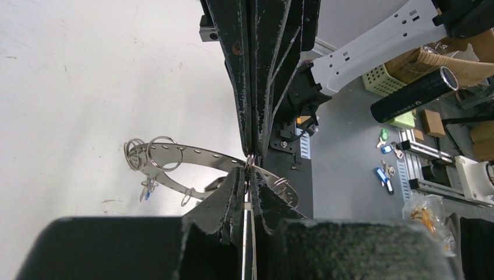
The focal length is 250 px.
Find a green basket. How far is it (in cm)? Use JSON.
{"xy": [381, 79], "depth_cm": 74.7}
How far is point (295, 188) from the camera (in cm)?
54.5
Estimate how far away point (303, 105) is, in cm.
51.5
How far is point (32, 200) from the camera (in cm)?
33.6
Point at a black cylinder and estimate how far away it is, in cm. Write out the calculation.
Position in the image: (416, 93)
Edge pixels: (408, 84), (418, 106)
Apparent span = √((418 − 408)² + (106 − 84)²) = 24 px
True span ≈ 6.6 cm
Depth = focal length × true span ÷ apparent span = 250 × 6.6 ÷ 24 = 68.8 cm
